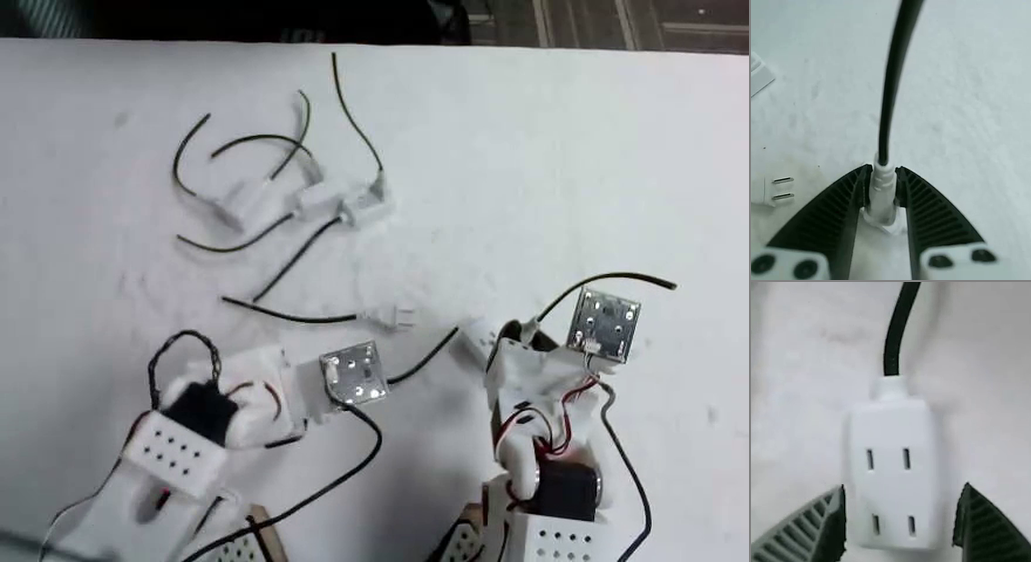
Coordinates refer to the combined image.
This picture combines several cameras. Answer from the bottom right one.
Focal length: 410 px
Operator: How far does the white outlet seen at (892, 471) lie from the point of view of this shot?
Robot: roughly 14.6 cm
Operator: Can you estimate how wide the white outlet seen at (892, 471) actually is?
Robot: roughly 3.4 cm
Operator: Can u tell how long the white outlet seen at (892, 471) is
Robot: roughly 6.3 cm
